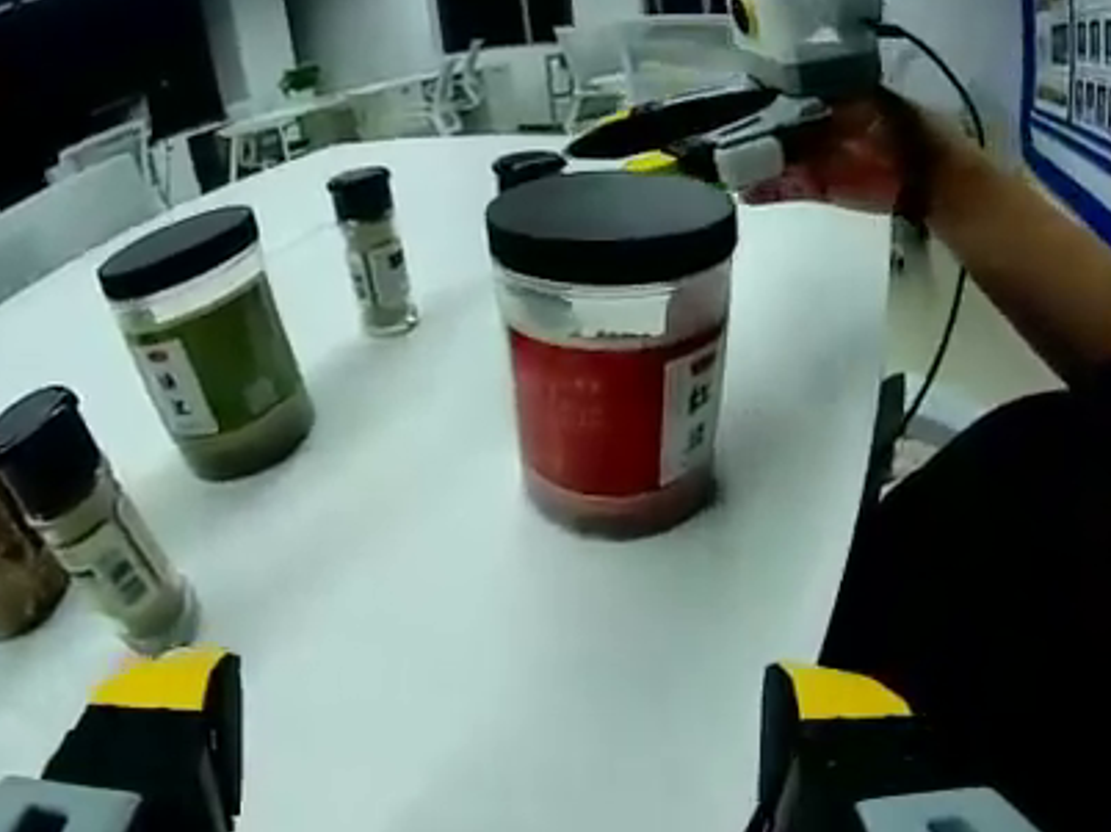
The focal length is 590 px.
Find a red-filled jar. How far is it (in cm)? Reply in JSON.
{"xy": [609, 255], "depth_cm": 15.5}
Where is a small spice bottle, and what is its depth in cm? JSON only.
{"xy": [363, 192], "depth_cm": 32.6}
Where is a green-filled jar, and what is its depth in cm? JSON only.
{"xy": [192, 291], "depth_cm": 22.8}
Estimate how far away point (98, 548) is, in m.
0.163
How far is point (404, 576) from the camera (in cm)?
21.8
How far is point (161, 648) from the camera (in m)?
0.191
